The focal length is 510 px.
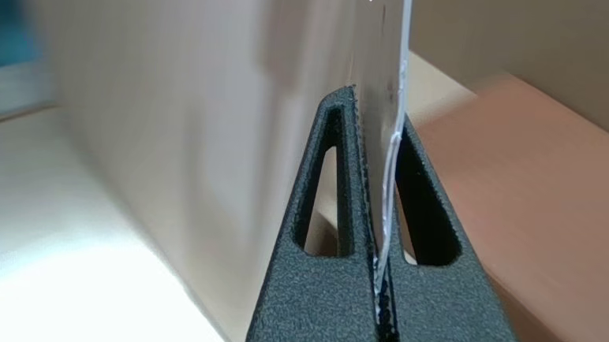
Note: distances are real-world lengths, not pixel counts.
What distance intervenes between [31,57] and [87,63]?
21.96 inches

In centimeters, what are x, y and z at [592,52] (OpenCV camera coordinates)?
(48.8, -20.1, 84.0)

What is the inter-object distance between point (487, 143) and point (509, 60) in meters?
0.277

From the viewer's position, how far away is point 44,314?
1.042 m

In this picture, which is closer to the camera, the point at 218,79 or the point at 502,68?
the point at 218,79

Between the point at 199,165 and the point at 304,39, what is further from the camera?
the point at 199,165

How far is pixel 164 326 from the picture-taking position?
1.046 metres

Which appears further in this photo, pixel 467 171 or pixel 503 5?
pixel 503 5

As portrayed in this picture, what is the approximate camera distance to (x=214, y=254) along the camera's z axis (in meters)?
0.930

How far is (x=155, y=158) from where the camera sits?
984 millimetres

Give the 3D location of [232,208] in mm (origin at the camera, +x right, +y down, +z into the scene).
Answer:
(-112, 58, 800)

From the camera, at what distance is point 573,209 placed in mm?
712

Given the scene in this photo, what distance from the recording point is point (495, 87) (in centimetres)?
89.5

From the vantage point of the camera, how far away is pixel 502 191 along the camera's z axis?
0.720m

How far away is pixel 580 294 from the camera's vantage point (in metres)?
0.620

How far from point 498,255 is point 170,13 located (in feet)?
1.834

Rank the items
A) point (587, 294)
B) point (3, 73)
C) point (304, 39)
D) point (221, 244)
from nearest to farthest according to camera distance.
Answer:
point (304, 39) → point (587, 294) → point (221, 244) → point (3, 73)

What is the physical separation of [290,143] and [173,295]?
62.0cm

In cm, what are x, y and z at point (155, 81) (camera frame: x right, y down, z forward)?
(-25.2, -15.2, 85.6)

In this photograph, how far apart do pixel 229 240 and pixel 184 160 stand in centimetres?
15.7

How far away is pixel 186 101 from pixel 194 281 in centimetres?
44.3

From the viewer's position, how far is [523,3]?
0.895m

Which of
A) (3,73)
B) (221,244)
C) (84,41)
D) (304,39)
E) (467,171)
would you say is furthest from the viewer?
(3,73)
